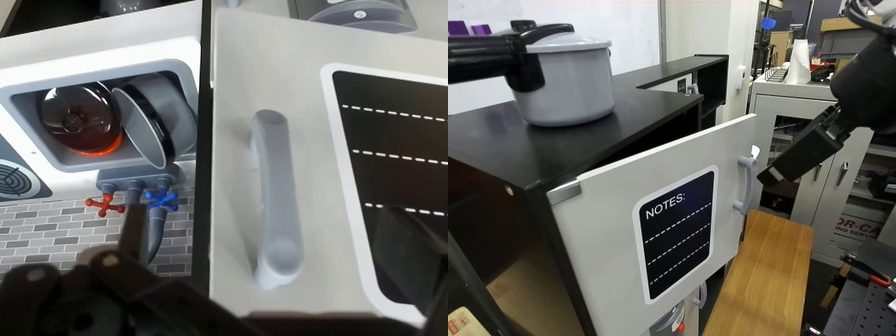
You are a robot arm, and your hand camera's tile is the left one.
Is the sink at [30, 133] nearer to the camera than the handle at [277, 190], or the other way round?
Pretty sure it's the handle.
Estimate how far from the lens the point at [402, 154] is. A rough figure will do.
The point at [402, 154] sits about 28 cm away.
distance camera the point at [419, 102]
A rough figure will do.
The point at [419, 102] sits about 31 cm away.
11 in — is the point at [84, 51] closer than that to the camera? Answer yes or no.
No
